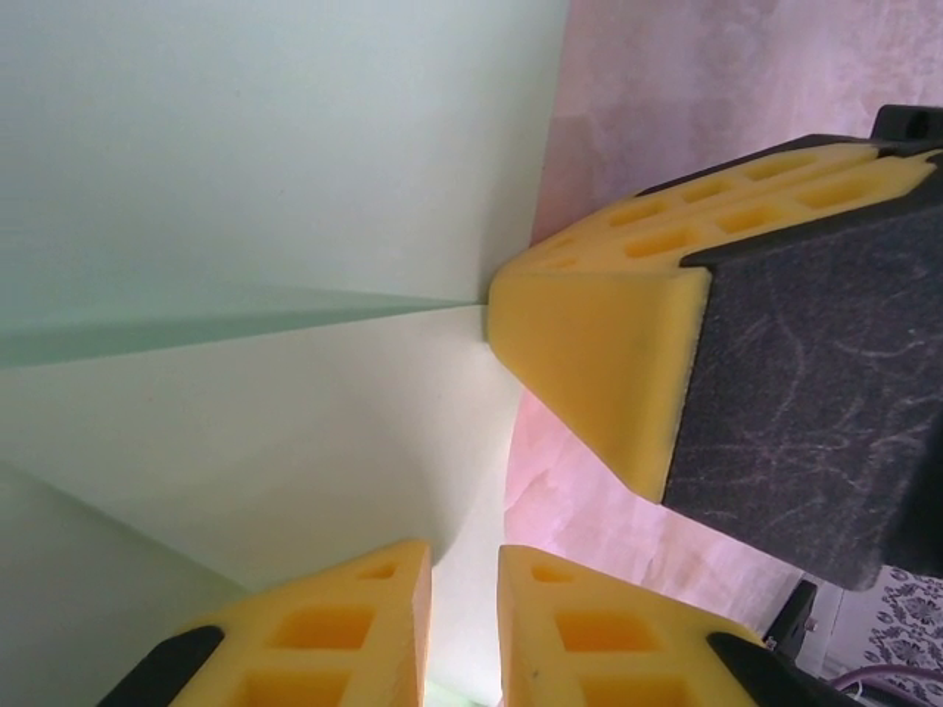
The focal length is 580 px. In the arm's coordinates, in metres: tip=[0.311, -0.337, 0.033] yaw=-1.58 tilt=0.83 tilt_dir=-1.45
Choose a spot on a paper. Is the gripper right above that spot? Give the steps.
Paper: at (276, 455)
Going straight down, the gripper lands at: (402, 528)
Offset right in the image ≈ -0.021 m
Offset up in the image ≈ 0.024 m
Image right, in the arm's axes = (cos(yaw), sin(yaw)) = (cos(-1.58), sin(-1.58)) = (-0.009, -1.000)
Image up, in the arm's axes = (-sin(yaw), cos(yaw)) = (1.000, -0.009)
Move = offset right × image right + offset up × image up = -0.021 × (-0.009, -1.000) + 0.024 × (1.000, -0.009) = (0.024, 0.021) m
New position = tip + move = (0.311, -0.337) + (0.024, 0.021) = (0.335, -0.316) m
Length of the move = √(0.024² + 0.021²) = 0.032 m
Lined up (within 0.02 m)? 0.032 ≥ 0.02, so no
